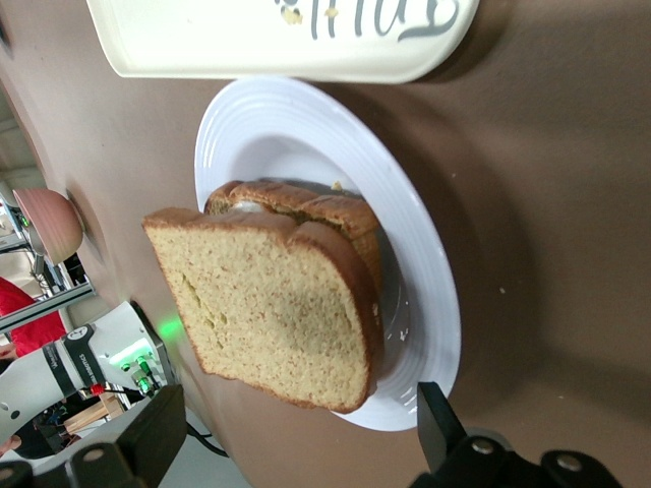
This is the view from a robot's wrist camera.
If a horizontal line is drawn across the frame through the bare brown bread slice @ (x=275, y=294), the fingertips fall below it.
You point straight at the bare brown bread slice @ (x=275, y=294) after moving 1.4 cm left and 3.3 cm up.
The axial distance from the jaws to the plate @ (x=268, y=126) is 6.0 cm.
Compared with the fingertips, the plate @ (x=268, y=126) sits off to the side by 2.1 cm left.
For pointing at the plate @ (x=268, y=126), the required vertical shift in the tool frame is up.
